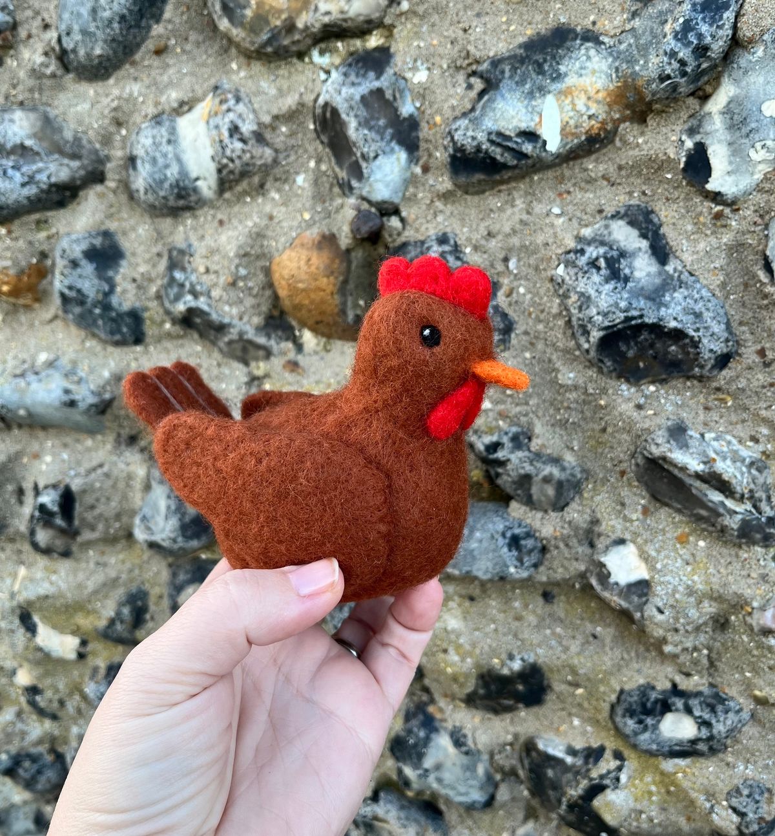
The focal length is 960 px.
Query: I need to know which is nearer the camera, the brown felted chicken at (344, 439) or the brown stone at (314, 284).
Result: the brown felted chicken
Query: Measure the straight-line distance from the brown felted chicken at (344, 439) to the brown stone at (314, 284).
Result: 11.4 centimetres
